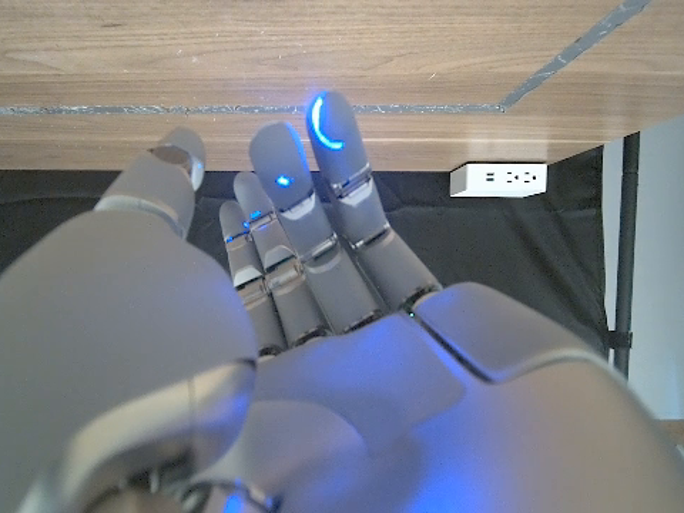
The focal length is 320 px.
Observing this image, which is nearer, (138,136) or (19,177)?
(138,136)

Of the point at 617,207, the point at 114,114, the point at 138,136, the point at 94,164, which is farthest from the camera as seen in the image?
the point at 617,207

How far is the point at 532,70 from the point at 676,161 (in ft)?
4.952

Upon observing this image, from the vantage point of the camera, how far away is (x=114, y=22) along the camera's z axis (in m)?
0.212

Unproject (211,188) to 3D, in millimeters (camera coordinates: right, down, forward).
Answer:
(-261, -123, 606)

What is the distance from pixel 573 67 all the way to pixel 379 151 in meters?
0.250

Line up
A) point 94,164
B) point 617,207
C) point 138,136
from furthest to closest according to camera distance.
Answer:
point 617,207 > point 94,164 > point 138,136

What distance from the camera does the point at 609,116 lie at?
1.345 ft

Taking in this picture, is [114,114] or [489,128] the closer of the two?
[114,114]

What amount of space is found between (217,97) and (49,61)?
0.467 feet

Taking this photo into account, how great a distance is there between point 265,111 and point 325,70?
103 millimetres

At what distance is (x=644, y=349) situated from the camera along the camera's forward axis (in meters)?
1.328

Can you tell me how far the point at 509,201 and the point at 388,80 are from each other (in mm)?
441

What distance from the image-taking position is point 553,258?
25.22 inches

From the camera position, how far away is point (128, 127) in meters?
0.388

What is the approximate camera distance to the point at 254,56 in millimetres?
262

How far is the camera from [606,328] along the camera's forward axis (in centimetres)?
61.2

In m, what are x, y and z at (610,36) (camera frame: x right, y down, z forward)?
(0.196, -0.149, 0.266)

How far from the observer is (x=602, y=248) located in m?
0.617

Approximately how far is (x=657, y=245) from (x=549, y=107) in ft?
4.419

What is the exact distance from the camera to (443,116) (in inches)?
15.46

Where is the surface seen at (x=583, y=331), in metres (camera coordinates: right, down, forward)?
(0.432, 0.126, 0.634)

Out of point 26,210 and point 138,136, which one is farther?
point 26,210
